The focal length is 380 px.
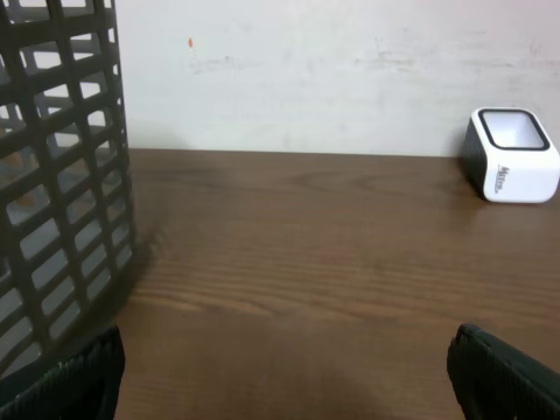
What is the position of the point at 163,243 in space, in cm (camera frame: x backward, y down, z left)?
(-40.9, 3.6, 12.5)

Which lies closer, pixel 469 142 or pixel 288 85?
pixel 469 142

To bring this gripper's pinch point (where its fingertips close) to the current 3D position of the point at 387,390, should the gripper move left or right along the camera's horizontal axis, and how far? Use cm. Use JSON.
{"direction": "right", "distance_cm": 7.4}

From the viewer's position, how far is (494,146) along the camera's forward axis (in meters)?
0.454

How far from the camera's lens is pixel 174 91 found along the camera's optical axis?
1.968ft

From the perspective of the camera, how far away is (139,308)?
1.075 ft

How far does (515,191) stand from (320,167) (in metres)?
0.254

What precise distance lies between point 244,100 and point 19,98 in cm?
43.5

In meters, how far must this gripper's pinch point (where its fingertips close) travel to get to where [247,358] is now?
0.205

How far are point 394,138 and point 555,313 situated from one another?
338mm

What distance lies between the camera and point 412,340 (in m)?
0.295

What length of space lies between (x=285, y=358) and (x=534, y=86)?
0.511 meters

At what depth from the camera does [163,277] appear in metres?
0.362

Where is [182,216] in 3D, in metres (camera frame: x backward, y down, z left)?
(-0.454, 0.008, 0.116)

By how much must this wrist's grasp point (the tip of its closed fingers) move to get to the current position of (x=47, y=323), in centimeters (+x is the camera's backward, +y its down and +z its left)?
(-12.9, 3.4, 13.8)

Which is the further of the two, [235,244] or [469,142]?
[469,142]

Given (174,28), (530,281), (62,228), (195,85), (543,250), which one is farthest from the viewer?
(195,85)

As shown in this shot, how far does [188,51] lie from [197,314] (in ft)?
1.355

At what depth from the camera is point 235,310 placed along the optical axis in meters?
0.324

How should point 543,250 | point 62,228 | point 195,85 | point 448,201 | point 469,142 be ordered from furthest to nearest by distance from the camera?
1. point 195,85
2. point 469,142
3. point 448,201
4. point 543,250
5. point 62,228

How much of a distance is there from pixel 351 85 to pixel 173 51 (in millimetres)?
272

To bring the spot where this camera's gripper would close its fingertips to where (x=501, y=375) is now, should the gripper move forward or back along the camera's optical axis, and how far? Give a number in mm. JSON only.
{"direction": "back", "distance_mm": 22}

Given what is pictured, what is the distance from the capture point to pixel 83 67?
0.218m

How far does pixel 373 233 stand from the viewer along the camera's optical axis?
0.417 metres

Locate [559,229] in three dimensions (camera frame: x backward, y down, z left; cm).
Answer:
(-41.5, 2.1, -31.2)

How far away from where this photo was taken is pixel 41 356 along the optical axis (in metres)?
0.228

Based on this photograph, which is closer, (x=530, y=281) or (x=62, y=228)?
(x=62, y=228)
